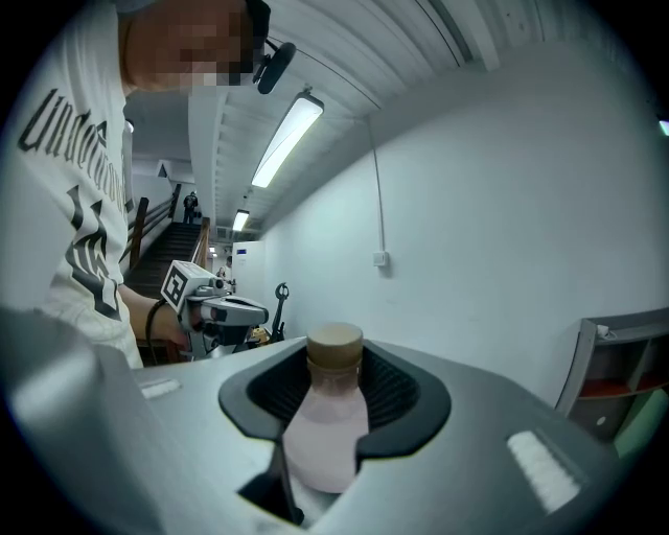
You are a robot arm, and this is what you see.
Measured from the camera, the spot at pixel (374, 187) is 108.1 cm away.
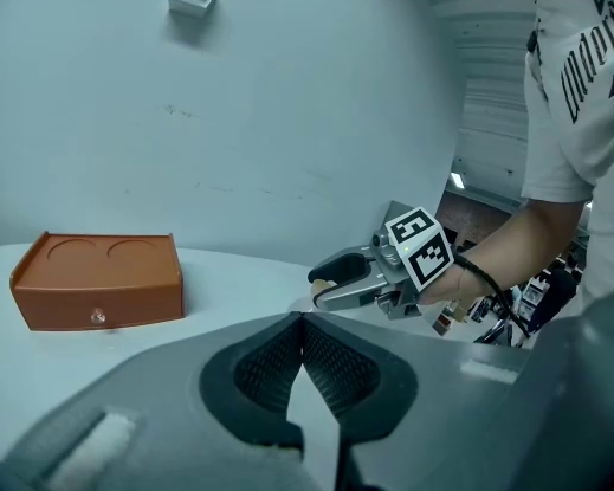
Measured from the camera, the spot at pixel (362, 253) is 28.0 cm away.
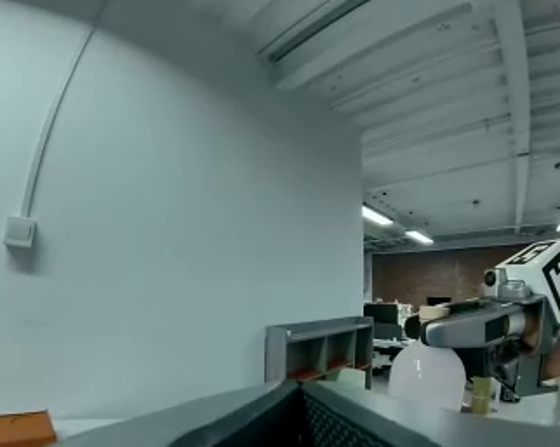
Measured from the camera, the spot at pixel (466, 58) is 139.6 cm away.
